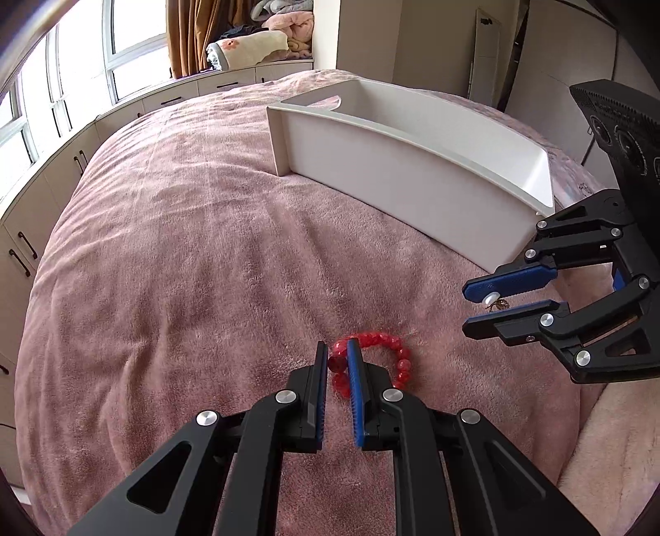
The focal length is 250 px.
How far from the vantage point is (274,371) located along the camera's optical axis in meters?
0.157

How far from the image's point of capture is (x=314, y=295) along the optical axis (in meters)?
0.192

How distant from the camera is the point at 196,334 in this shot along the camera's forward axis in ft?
0.543

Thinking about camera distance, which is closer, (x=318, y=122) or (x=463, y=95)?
(x=318, y=122)

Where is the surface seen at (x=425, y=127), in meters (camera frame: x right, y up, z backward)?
(0.128, 0.218, -0.285)

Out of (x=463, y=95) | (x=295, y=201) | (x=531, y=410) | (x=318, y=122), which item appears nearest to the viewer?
(x=531, y=410)

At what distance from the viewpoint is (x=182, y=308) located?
175 millimetres

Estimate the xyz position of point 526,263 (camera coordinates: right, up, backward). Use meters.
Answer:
(0.111, 0.012, -0.114)

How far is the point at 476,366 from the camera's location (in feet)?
0.542

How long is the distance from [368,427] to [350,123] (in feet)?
0.695

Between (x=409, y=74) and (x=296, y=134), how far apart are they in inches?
64.18

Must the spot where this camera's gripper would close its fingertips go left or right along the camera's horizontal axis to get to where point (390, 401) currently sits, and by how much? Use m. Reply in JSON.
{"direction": "right", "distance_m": 0.019}

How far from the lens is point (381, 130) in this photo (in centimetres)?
17.1

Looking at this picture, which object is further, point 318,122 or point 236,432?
point 318,122

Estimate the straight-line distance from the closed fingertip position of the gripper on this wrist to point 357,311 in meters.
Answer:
0.062

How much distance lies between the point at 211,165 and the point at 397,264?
0.881 ft

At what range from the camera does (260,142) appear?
0.323 metres

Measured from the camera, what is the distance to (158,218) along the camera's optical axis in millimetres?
224

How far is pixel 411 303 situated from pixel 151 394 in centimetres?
21.2

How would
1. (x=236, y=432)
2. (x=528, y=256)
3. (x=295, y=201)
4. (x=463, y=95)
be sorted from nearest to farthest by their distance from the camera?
(x=236, y=432), (x=528, y=256), (x=295, y=201), (x=463, y=95)

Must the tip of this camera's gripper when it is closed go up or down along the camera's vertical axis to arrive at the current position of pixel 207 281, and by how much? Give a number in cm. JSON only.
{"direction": "up", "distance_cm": 3.7}

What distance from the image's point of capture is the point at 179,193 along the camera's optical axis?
0.249 m

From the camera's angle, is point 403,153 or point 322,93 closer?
point 403,153

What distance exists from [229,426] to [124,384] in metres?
0.139

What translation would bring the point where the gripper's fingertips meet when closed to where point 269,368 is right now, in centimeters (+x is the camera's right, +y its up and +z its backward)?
(-4.1, -2.1, -2.7)

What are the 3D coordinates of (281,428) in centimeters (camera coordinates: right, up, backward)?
(-1.6, -4.5, -6.9)

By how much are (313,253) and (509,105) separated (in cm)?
265.4
